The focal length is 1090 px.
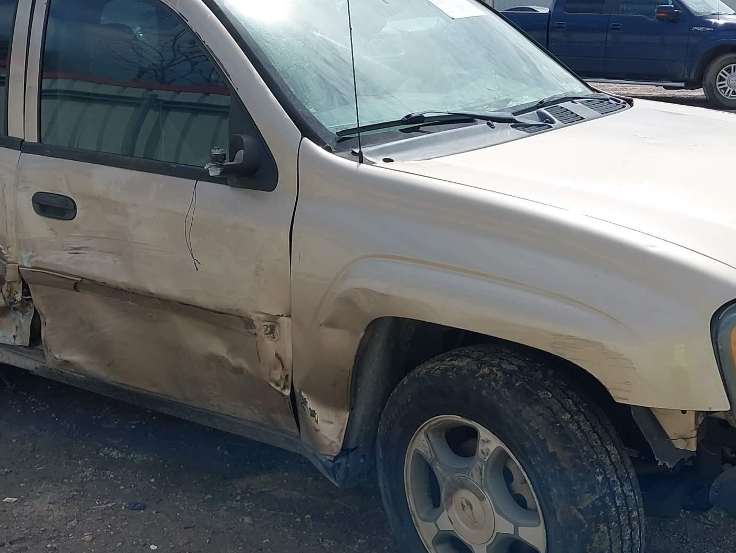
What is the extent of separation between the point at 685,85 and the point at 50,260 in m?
13.7

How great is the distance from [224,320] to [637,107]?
1933mm

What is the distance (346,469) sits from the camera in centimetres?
337

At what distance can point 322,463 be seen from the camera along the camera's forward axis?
3.39 meters

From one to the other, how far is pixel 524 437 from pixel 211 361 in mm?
1183

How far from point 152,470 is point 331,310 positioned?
1513 mm

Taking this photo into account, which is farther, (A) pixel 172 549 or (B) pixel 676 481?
(A) pixel 172 549

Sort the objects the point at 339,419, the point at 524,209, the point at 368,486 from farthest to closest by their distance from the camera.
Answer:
the point at 368,486, the point at 339,419, the point at 524,209

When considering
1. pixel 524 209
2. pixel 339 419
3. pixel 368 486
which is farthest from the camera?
pixel 368 486

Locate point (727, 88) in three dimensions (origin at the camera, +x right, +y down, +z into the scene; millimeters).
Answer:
(5202, -2714, 15605)

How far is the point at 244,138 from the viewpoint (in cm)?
329

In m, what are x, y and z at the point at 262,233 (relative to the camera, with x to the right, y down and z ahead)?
(-0.32, -0.13, 3.31)

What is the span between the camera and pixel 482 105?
377cm

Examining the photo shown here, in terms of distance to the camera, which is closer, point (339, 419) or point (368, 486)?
point (339, 419)

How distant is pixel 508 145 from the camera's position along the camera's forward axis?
342 cm

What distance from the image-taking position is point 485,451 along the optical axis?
3.01 meters

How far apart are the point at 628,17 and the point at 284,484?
44.5 ft

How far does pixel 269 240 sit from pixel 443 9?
147cm

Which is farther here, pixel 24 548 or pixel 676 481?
pixel 24 548

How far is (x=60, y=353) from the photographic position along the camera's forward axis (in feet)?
13.4

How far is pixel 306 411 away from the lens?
339 cm

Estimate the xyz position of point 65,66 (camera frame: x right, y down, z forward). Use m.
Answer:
(-1.10, -0.76, 3.94)

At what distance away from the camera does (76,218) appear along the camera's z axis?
379 cm
